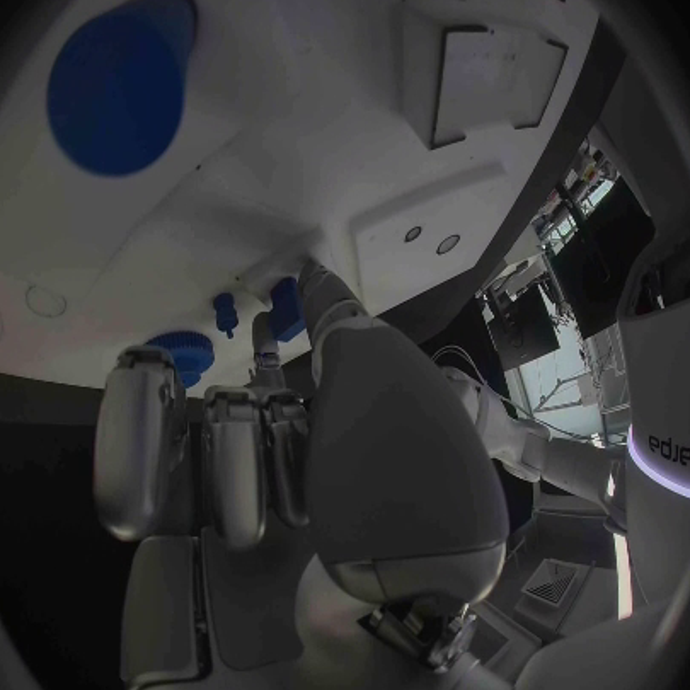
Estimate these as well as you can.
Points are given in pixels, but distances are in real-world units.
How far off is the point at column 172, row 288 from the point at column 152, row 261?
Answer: 2.2 centimeters
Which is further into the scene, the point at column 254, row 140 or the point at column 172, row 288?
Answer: the point at column 172, row 288
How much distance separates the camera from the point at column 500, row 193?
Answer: 14.4 centimeters
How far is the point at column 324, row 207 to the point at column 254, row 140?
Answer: 4.7 centimeters
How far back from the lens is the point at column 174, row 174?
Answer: 4.8 centimeters
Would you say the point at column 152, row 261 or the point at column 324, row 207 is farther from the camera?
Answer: the point at column 324, row 207
